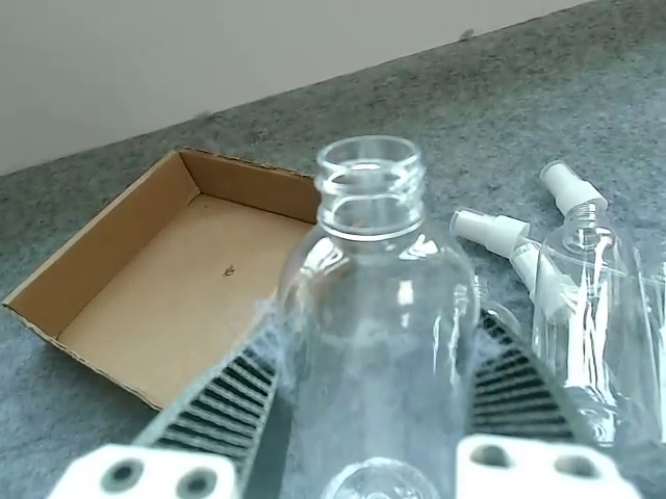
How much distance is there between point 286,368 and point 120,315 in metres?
0.22

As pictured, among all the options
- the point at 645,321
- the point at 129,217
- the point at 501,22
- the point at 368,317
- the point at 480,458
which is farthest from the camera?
the point at 501,22

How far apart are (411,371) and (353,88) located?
37.7cm

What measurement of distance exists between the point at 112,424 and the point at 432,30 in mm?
416

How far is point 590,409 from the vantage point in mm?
198

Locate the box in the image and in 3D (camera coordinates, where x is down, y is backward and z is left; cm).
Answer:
(156,281), at (2.2, -31.0, 11.6)

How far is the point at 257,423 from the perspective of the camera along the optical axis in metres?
0.09

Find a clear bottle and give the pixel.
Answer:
[372,312]

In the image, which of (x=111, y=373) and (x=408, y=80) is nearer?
(x=111, y=373)

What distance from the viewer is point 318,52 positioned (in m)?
0.44

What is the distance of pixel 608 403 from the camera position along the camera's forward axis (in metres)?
0.20

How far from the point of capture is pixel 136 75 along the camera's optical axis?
414mm

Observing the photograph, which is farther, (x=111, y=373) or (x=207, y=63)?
(x=207, y=63)

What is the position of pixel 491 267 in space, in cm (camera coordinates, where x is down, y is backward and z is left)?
(1.1, -26.9, -9.1)

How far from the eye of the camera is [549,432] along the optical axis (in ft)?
0.28

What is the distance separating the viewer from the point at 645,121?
33.0cm

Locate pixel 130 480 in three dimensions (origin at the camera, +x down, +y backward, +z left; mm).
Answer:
(37, -74, 32)

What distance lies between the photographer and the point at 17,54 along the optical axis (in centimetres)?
38.1

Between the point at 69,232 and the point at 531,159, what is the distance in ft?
1.14
